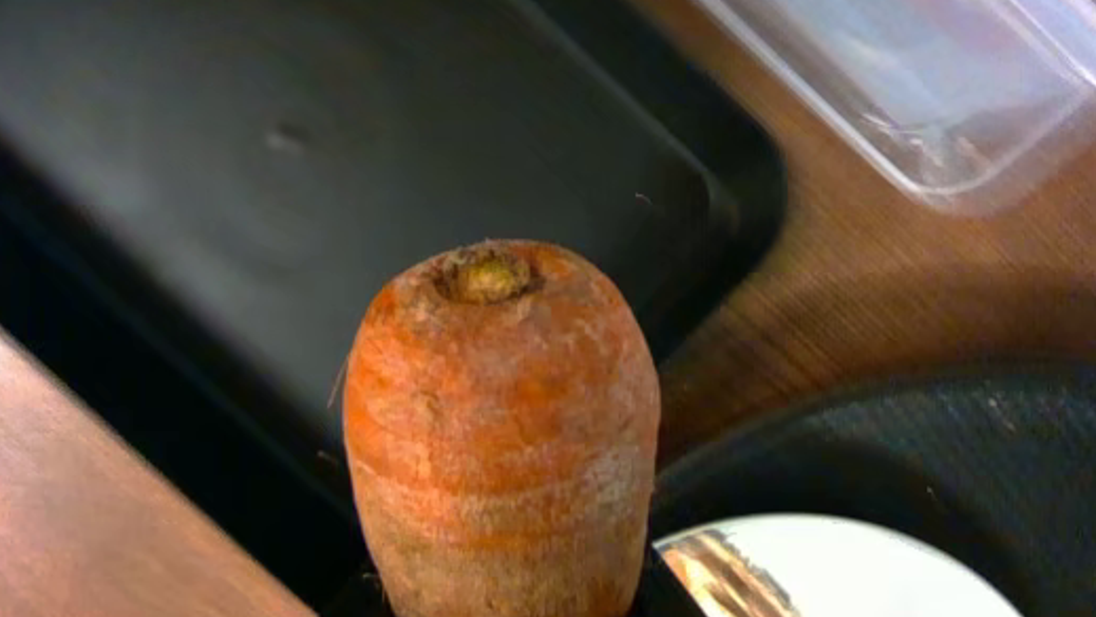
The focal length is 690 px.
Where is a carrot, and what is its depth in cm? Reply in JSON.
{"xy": [501, 379], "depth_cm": 6.4}
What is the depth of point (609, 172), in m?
0.222
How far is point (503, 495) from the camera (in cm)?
6.4
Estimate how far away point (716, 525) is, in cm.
22.1
